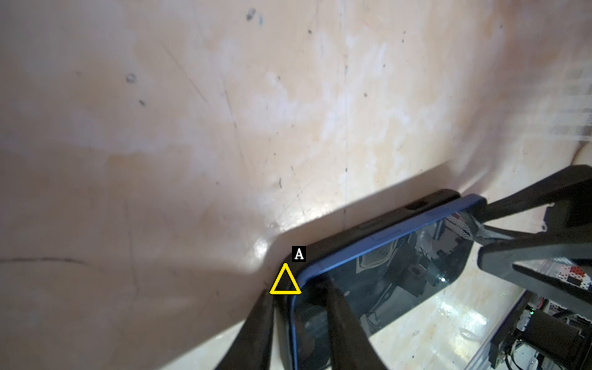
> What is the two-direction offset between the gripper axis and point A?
Left: 5 millimeters, up: 11 millimeters.
